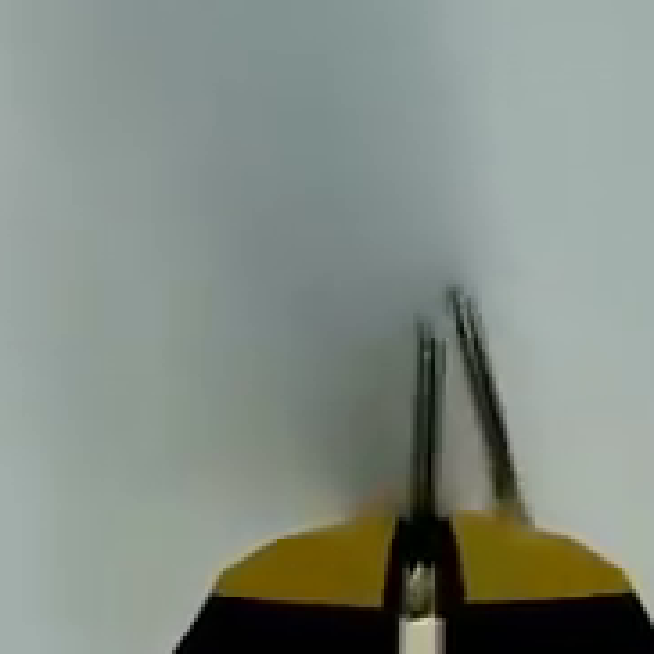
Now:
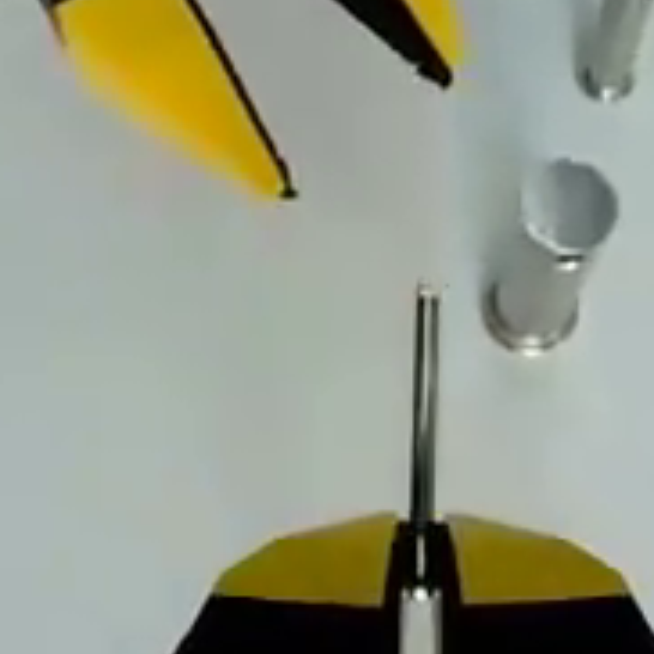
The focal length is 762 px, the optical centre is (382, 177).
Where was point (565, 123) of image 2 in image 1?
out of view
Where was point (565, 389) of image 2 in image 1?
out of view
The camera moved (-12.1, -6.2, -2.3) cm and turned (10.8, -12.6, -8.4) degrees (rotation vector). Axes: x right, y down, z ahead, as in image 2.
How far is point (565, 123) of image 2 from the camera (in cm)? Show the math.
Same point in image 1: out of view, so can't triangulate
Estimated depth: about 22.2 cm
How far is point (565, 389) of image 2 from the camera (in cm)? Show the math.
Same point in image 1: out of view, so can't triangulate
Estimated depth: about 18.6 cm
